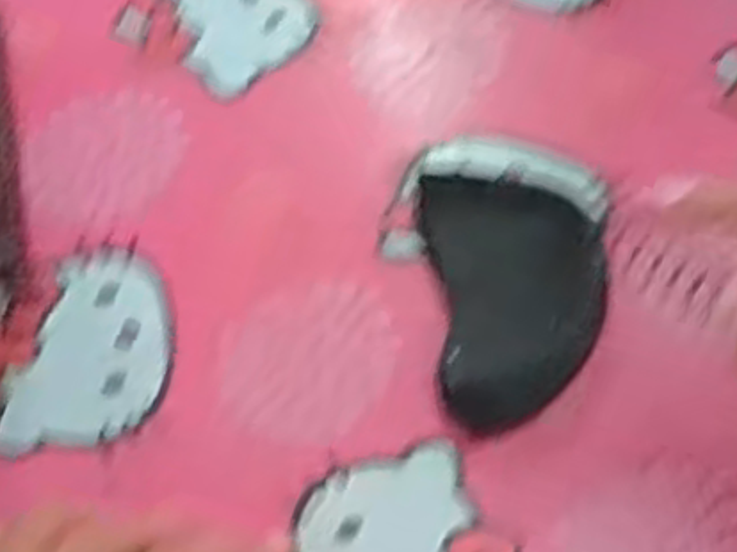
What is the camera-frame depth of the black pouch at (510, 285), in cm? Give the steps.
Edges: (486, 170), (486, 440)
Actual size across the line of sight ≈ 10.2 cm
Apparent size = 440 − 170 = 270 px
Focal length ≈ 1140 px
Depth = focal length × actual size ÷ apparent size = 1140 × 10.2 ÷ 270 = 43.1 cm
